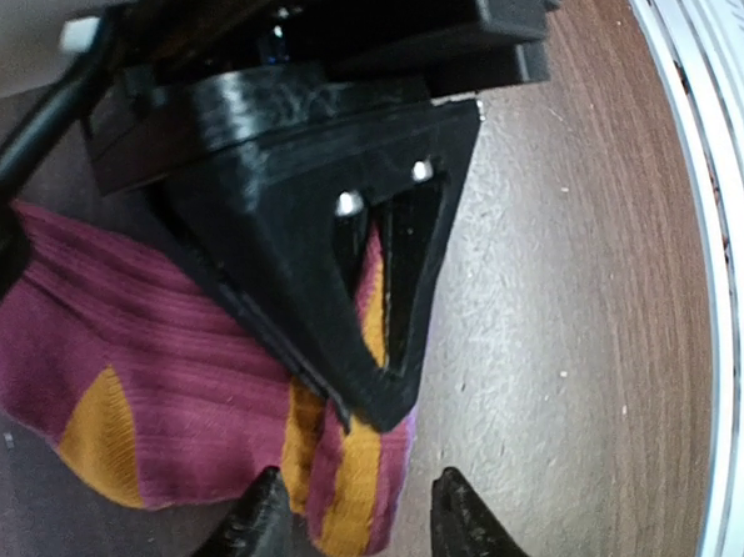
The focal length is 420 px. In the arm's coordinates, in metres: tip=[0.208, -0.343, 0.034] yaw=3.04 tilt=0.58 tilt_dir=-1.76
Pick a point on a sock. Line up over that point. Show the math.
Sock: pixel (170, 357)
Going straight down, the gripper lands at: (358, 475)
Offset right in the picture ~ -0.055 m
Offset up in the picture ~ 0.030 m
Picture right, in the arm's axes = (cos(yaw), sin(yaw)) = (cos(3.04), sin(3.04)) = (-0.995, 0.101)
Picture up, in the arm's axes = (-sin(yaw), cos(yaw)) = (-0.101, -0.995)
Move = offset right * picture right + offset up * picture up = -0.055 * (-0.995, 0.101) + 0.030 * (-0.101, -0.995) = (0.052, -0.035) m
Goal = tip + move = (0.208, -0.343) + (0.052, -0.035) = (0.260, -0.378) m
Length of the move = sqrt(0.052**2 + (-0.035)**2) = 0.063 m
Lined up before moving (within 0.02 m)? 0.063 >= 0.02, so no
